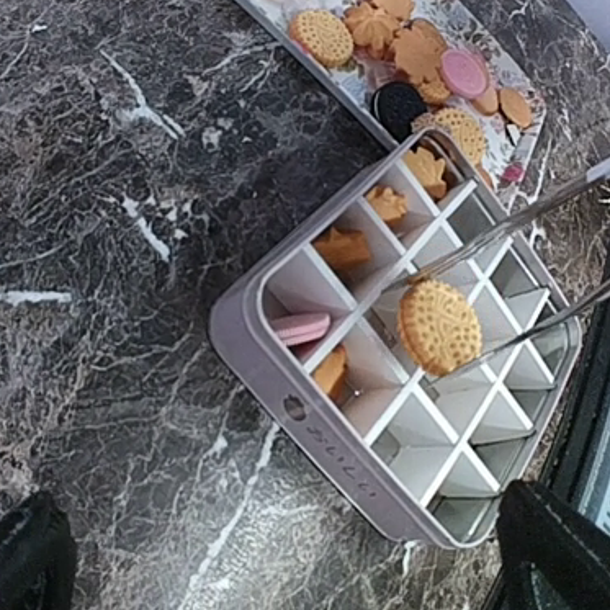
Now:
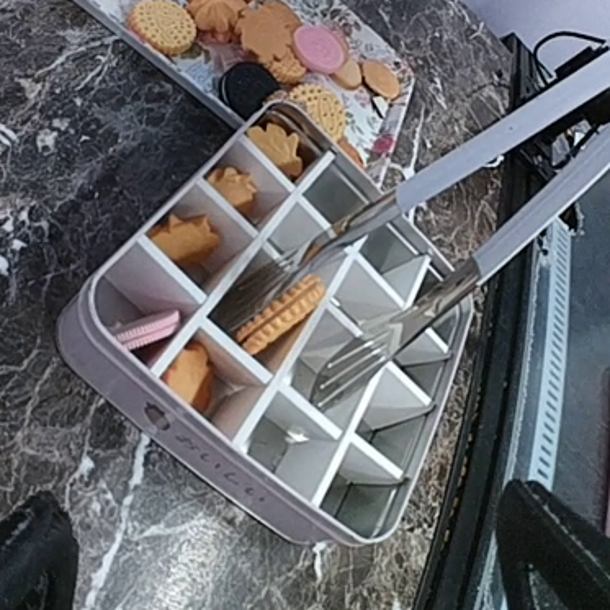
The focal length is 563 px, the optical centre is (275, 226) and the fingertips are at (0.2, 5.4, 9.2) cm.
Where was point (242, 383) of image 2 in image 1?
[366, 387]
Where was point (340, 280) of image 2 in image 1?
[471, 304]
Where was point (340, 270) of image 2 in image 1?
[472, 294]
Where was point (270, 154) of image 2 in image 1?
[419, 176]
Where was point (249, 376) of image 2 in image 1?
[381, 381]
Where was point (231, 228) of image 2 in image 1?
[382, 243]
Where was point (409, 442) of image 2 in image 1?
[507, 460]
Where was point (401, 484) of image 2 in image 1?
[495, 498]
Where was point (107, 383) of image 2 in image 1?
[249, 371]
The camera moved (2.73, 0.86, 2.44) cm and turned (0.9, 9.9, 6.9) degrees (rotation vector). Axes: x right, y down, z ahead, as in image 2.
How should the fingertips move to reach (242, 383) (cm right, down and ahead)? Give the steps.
In image 1: (366, 387)
Lens distortion: too large to triangulate
Depth by eye ≈ 25.2 cm
Right of the camera ≈ -1.5 cm
Down from the camera ≈ 7.2 cm
Offset = (right, down, depth) - fingertips = (-1.5, 7.2, 25.2) - (0.2, 5.4, 9.2) = (-1.7, 1.8, 16.0) cm
Would the fingertips close on that exact spot? no
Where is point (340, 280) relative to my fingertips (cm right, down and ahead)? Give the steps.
In image 1: (471, 304)
Lens distortion: too large to triangulate
Depth by eye ≈ 29.2 cm
Right of the camera = (x - centre x) · depth / focal length = (340 - 275) · 29.2 / 563 = 3.4 cm
Down from the camera = (y - centre y) · depth / focal length = (280 - 226) · 29.2 / 563 = 2.8 cm
Offset = (right, down, depth) - fingertips = (3.4, 2.8, 29.2) - (0.2, 5.4, 9.2) = (3.2, -2.6, 20.0) cm
Would the fingertips close on that exact spot? no
